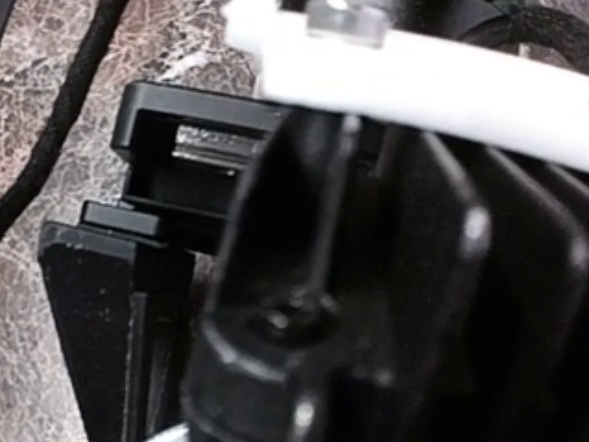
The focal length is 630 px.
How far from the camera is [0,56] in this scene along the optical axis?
236mm

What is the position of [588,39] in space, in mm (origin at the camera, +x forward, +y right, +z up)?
(86, 44, 28)

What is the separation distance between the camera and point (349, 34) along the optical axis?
4.9 cm

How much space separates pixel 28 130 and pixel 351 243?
0.664 ft

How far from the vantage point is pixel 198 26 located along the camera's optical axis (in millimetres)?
237

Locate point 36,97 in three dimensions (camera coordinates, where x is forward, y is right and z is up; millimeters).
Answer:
(224, -97, 49)

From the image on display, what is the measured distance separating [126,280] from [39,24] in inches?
7.16

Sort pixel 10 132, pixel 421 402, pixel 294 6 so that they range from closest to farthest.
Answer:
pixel 421 402 < pixel 294 6 < pixel 10 132

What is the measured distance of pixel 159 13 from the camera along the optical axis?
0.242m

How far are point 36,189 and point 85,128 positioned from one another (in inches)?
1.13

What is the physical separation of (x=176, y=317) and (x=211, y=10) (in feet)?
0.512

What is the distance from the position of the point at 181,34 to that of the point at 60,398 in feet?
0.466

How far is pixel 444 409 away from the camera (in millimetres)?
31

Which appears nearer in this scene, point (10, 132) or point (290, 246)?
point (290, 246)

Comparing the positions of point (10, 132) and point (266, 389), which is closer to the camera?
point (266, 389)

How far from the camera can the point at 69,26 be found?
0.242 m

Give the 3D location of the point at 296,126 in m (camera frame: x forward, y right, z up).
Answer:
(0.050, 0.000, 0.007)

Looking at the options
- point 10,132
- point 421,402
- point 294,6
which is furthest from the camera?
point 10,132

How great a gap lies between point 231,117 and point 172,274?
3.5cm

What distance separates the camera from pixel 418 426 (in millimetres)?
31

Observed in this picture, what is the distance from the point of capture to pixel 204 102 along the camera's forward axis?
0.111m

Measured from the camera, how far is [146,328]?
113 mm
